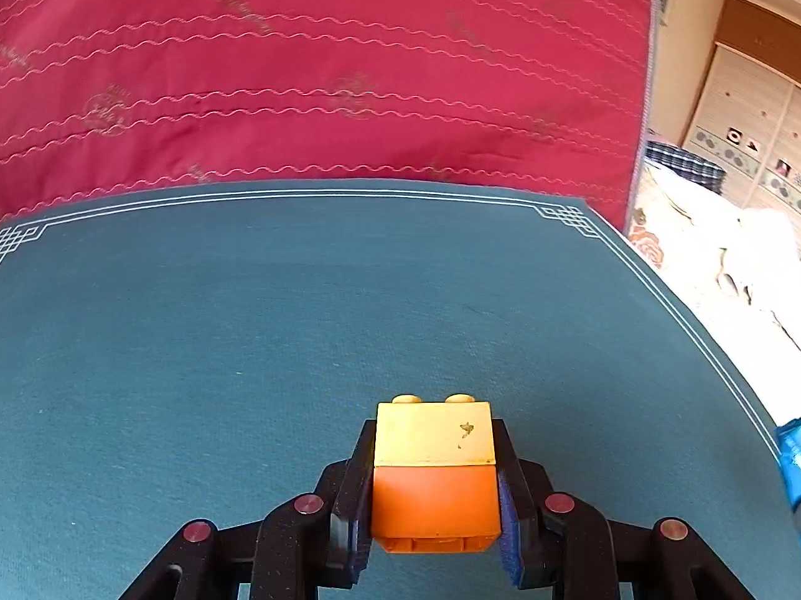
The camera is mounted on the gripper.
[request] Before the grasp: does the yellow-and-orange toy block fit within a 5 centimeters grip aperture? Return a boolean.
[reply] true
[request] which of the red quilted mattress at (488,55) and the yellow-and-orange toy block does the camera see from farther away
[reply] red quilted mattress
